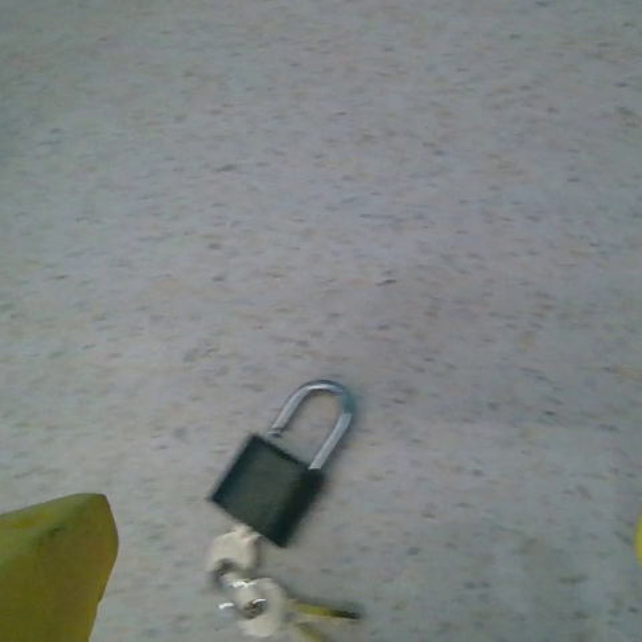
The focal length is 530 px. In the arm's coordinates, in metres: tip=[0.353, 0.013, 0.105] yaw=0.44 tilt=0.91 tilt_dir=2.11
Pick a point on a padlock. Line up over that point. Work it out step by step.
Padlock: pixel (266, 491)
Going straight down, the gripper lands at: (407, 546)
Gap right in the picture ≈ -0.046 m
Gap up in the picture ≈ 0.017 m
Picture right, in the arm's axes = (cos(yaw), sin(yaw)) = (cos(0.44), sin(0.44)) = (0.905, 0.426)
Picture up, in the arm's axes = (-sin(yaw), cos(yaw)) = (-0.426, 0.905)
Move = gap right × picture right + gap up × picture up = -0.046 × (0.905, 0.426) + 0.017 × (-0.426, 0.905) = (-0.049, -0.004) m
Goal = tip + move = (0.353, 0.013) + (-0.049, -0.004) = (0.304, 0.009) m
Distance to move = √((-0.049)² + (-0.004)²) = 0.049 m
Lined up before moving (within 0.02 m)? 0.049 ≥ 0.02, so no
